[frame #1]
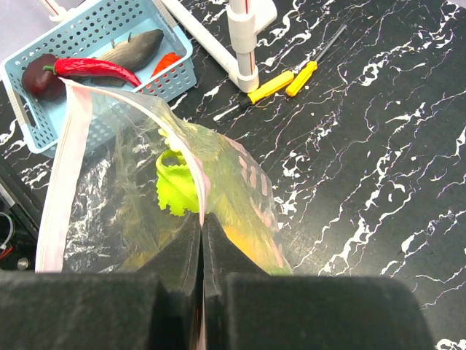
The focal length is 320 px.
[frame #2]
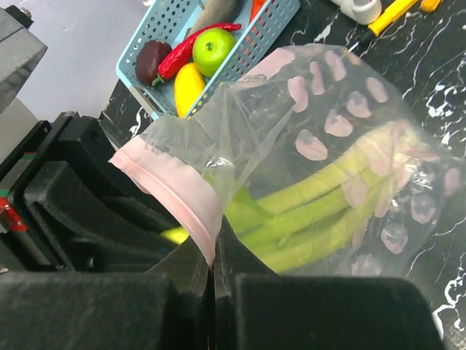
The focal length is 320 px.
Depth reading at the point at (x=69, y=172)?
Roughly 13.5 centimetres.
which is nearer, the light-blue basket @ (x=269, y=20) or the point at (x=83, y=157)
Looks like the point at (x=83, y=157).
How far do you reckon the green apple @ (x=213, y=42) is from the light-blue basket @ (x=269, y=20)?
That's roughly 9.0 centimetres.
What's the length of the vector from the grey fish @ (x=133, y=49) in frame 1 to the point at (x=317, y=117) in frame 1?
About 33.4 centimetres apart.
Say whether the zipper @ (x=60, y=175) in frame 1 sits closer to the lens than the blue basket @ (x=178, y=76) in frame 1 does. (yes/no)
Yes
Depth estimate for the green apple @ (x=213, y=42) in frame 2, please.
The green apple @ (x=213, y=42) in frame 2 sits about 49.1 centimetres away.
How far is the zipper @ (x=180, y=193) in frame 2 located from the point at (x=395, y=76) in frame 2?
My estimate is 41.2 centimetres.
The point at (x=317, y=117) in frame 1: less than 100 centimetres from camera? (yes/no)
Yes
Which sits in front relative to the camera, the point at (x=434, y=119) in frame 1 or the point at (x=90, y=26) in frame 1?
The closer one is the point at (x=434, y=119) in frame 1.
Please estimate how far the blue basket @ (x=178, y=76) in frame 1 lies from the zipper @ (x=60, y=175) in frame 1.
Estimated: 35.7 centimetres.
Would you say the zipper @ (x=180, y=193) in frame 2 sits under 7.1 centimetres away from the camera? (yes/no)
No
